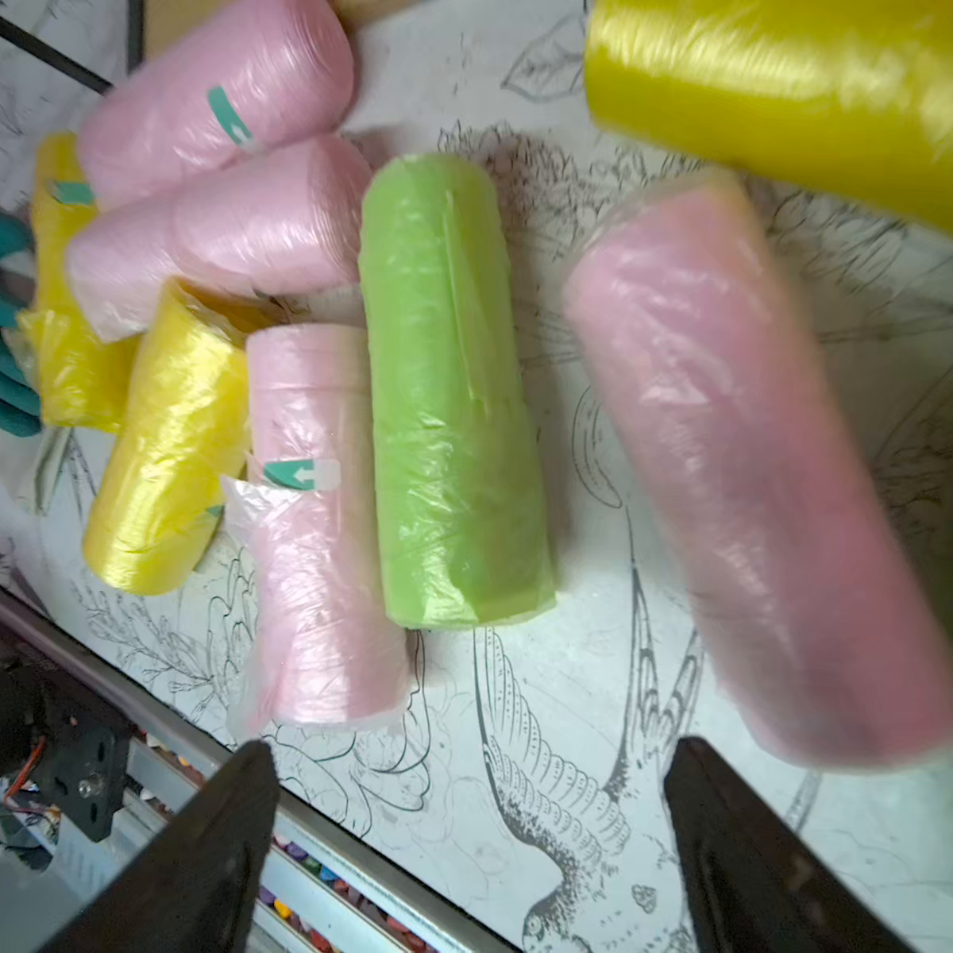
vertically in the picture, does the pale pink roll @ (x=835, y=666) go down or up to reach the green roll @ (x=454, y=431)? up
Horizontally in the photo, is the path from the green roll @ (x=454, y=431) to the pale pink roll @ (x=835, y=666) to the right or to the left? right
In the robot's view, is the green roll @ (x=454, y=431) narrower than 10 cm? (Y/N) Y.
